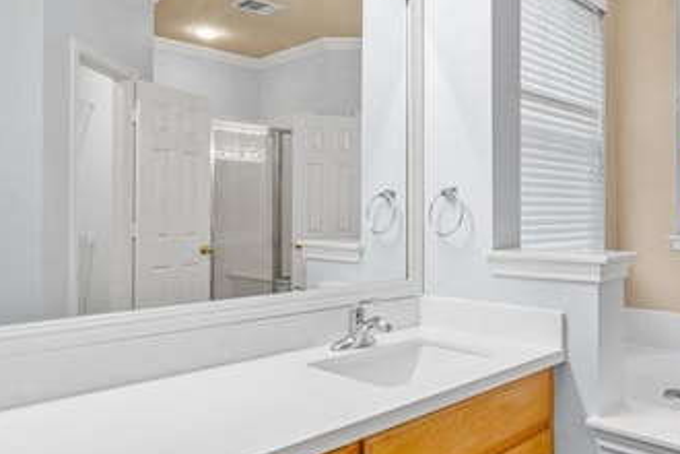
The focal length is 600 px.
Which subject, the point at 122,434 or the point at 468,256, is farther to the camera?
the point at 468,256

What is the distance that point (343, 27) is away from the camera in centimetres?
186

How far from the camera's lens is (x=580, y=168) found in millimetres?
2944

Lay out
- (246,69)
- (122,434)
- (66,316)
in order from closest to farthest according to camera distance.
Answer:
(122,434) < (66,316) < (246,69)

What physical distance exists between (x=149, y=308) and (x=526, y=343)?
1015 millimetres

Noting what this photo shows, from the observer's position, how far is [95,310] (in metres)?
1.42

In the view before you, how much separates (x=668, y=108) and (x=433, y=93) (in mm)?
1758

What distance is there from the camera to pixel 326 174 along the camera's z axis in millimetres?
1887

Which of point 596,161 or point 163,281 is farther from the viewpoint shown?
point 596,161

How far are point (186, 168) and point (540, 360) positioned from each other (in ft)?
3.45

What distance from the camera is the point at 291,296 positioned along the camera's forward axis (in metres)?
1.74

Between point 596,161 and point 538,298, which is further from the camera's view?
point 596,161

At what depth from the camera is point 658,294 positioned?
2994 millimetres

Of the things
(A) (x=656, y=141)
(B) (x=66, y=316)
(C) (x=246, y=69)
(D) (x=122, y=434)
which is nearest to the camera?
(D) (x=122, y=434)

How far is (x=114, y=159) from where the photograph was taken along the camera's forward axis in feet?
4.74

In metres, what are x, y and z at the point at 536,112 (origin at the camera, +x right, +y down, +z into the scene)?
(0.94, -0.55, 2.71)

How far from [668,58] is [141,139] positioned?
2754mm

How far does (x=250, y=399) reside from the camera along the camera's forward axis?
4.20ft

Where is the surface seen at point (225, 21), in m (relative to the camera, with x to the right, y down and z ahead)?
(-0.29, -0.54, 1.63)

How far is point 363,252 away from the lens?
6.39ft

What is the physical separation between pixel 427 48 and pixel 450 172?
0.44 meters

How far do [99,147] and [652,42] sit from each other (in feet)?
9.44

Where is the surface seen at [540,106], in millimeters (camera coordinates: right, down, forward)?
(969, -580, 2726)
